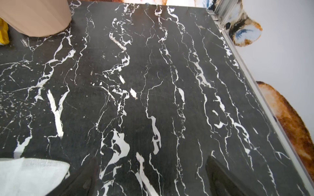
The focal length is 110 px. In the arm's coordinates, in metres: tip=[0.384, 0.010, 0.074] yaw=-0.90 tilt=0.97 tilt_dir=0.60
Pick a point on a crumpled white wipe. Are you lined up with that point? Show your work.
Crumpled white wipe: at (25, 176)
Where the gripper would land if lowered vertically: (148, 162)
Error right in the image ~ -0.144 m
Error up in the image ~ -0.014 m
Image right, in the arm's axes = (cos(yaw), sin(yaw)) = (cos(-0.90), sin(-0.90)) = (0.622, -0.783)
Image up, in the arm's axes = (-sin(yaw), cos(yaw)) = (0.783, 0.622)
Move = error right * image right + error up * image up = -0.144 * (0.622, -0.783) + (-0.014) * (0.783, 0.622) = (-0.101, 0.104) m
New position = tip + move = (0.384, 0.010) + (-0.101, 0.104) = (0.283, 0.114) m
Length of the move = sqrt((-0.101)**2 + 0.104**2) = 0.145 m
Lined up (within 0.02 m)? 0.145 >= 0.02, so no
